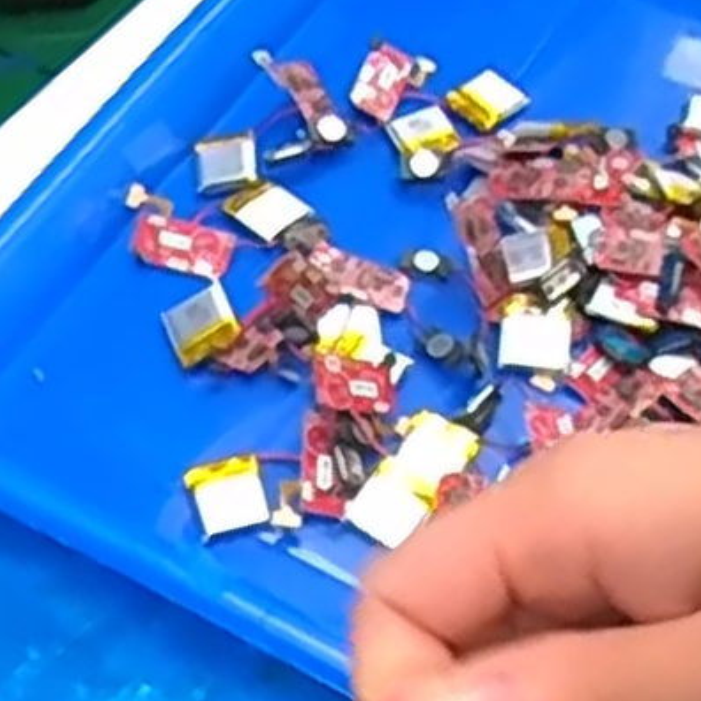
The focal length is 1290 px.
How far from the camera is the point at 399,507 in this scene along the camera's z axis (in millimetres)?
334

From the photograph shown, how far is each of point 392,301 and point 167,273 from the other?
6.7cm

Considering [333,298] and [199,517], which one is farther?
[333,298]

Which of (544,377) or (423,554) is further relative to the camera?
(544,377)

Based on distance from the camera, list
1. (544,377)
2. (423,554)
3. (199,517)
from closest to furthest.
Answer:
(423,554)
(199,517)
(544,377)

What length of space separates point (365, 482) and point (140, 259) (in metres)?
0.101

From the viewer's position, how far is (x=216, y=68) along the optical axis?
0.408 m

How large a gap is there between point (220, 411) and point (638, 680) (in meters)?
0.176

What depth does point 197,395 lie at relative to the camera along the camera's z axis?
0.360 m

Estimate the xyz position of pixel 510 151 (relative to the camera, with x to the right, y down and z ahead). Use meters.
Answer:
(0.049, -0.060, 0.399)

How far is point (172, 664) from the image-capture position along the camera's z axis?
315 mm

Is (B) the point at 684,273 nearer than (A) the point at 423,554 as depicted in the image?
No

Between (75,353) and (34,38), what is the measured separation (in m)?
0.146

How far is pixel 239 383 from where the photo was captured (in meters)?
0.360

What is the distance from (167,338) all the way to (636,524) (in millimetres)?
191

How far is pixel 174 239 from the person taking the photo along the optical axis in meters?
0.384

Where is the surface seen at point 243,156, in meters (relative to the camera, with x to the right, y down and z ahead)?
(-0.033, -0.059, 0.403)

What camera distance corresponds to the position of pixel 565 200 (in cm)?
38.8

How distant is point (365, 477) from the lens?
33.8 cm

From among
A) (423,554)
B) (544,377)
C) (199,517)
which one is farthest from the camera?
(544,377)

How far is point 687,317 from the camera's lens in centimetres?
36.8

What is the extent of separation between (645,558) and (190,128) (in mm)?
250

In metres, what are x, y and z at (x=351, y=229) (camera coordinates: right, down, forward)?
(0.000, -0.036, 0.395)
